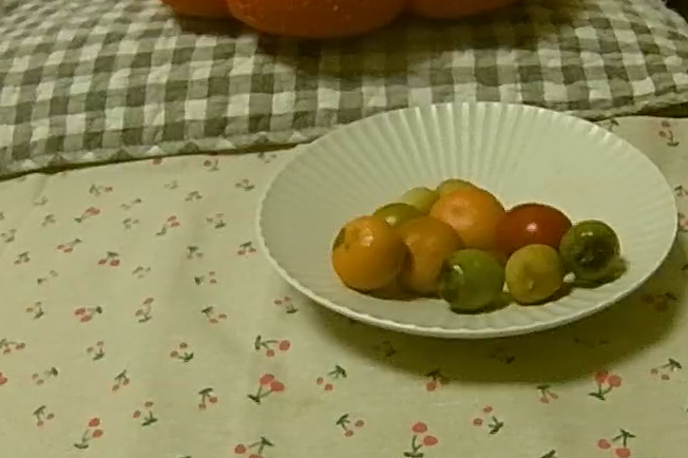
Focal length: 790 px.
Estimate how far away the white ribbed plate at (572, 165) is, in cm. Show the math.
Physical size ≈ 20.8 cm
Opposite edges: (259, 220), (676, 220)
Size in the image = 676 - 259 = 417 px
Depth = focal length * physical size / size in the image = 790 * 20.8 / 417 = 39.4 cm
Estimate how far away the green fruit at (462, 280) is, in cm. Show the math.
Physical size ≈ 2.9 cm
Opposite edges: (439, 280), (503, 280)
Size in the image = 503 - 439 = 64 px
Depth = focal length * physical size / size in the image = 790 * 2.9 / 64 = 35.8 cm
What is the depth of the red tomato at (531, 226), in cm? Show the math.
Physical size ≈ 3.6 cm
Opposite edges: (496, 234), (569, 219)
Size in the image = sqrt((569 - 496)^2 + (234 - 219)^2) = 75 px
Depth = focal length * physical size / size in the image = 790 * 3.6 / 75 = 37.9 cm
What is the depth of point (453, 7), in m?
0.515
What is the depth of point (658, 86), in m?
0.490
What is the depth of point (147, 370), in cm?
36.5
